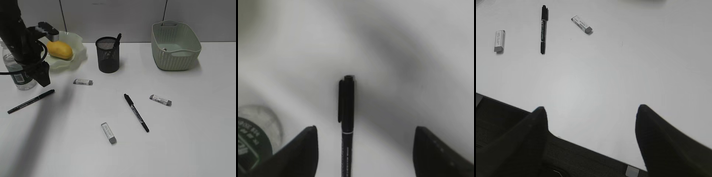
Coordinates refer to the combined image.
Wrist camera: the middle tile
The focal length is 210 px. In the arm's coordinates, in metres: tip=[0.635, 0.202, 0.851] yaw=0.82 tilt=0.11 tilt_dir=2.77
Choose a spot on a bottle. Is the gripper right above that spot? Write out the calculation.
Bottle: at (245, 138)
Where the gripper would land: (367, 101)
Offset right in the image: about -0.085 m
Offset up in the image: about -0.011 m
Image right, in the arm's axes = (cos(yaw), sin(yaw)) = (cos(0.82), sin(0.82)) = (0.682, 0.731)
Image up, in the arm's axes = (-sin(yaw), cos(yaw)) = (-0.731, 0.682)
Move = offset right * image right + offset up * image up = -0.085 * (0.682, 0.731) + (-0.011) * (-0.731, 0.682) = (-0.050, -0.070) m
Goal = tip + move = (0.635, 0.202) + (-0.050, -0.070) = (0.585, 0.132) m
Length of the move = sqrt((-0.050)^2 + (-0.070)^2) = 0.086 m
Lined up (within 0.02 m)? 0.086 >= 0.02, so no
